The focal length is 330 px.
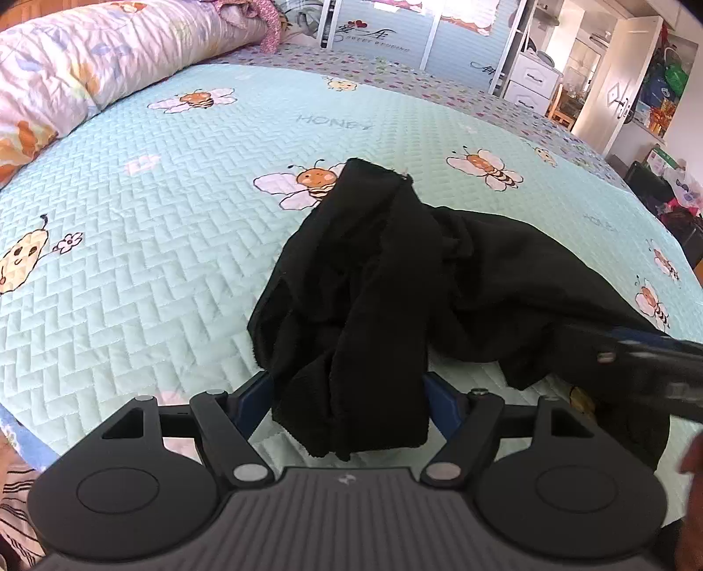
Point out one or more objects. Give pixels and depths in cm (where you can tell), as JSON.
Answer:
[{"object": "bee-print quilt", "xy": [154, 246], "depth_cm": 25.2}, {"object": "rolled floral duvet", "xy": [88, 75]}, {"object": "black garment", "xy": [396, 281]}]

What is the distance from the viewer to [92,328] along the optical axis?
18.5 cm

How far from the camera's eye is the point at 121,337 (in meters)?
0.188

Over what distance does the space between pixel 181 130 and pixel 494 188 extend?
0.504 m

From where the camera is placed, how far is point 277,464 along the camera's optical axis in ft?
0.526

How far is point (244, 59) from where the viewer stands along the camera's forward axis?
86.3 cm

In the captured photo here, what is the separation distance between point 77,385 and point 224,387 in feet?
0.352

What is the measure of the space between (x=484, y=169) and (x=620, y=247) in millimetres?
329

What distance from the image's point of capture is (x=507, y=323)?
0.213m

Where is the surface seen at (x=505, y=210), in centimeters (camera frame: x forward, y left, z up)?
(41.7, -22.7, 12.0)

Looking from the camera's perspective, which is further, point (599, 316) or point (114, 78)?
point (114, 78)

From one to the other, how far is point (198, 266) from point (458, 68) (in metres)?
2.455

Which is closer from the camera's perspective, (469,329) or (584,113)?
(469,329)

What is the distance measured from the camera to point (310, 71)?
79.4cm

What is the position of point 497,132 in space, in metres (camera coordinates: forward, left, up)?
(0.725, -0.403, 0.434)

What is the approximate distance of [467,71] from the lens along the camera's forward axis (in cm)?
183.9

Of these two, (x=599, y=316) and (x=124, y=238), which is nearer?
(x=599, y=316)

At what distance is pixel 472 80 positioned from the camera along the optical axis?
1882 mm
